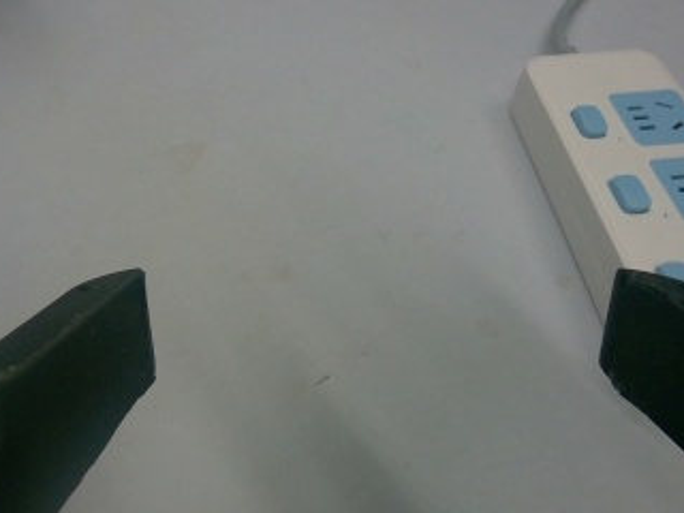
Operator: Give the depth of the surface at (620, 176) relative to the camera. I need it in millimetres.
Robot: Its depth is about 193 millimetres.
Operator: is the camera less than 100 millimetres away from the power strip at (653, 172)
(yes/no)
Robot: no
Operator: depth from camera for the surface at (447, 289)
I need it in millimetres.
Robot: About 201 millimetres from the camera.
